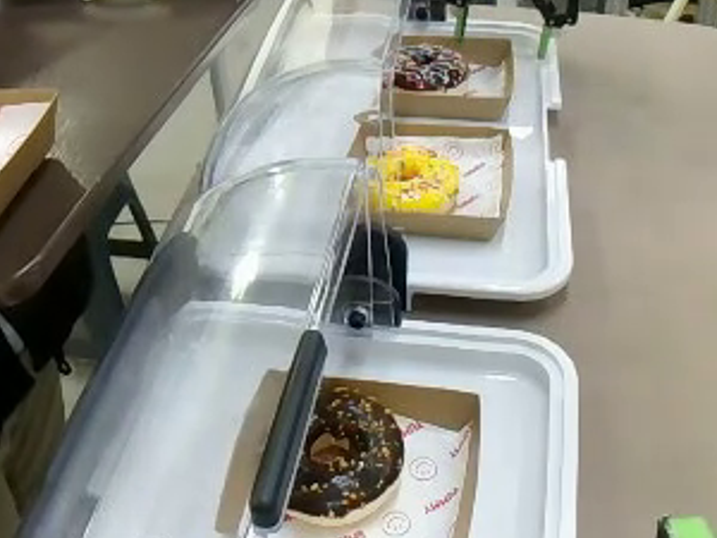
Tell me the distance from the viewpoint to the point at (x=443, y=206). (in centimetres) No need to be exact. Roughly 72 centimetres
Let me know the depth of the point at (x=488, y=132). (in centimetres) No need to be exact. Roughly 79 centimetres
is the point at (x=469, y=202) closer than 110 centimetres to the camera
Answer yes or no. Yes
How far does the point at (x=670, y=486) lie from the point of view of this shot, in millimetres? Roughly 530 millimetres
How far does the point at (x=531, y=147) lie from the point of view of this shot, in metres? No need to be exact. Roughly 0.80 metres
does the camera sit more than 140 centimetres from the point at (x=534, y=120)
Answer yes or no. No
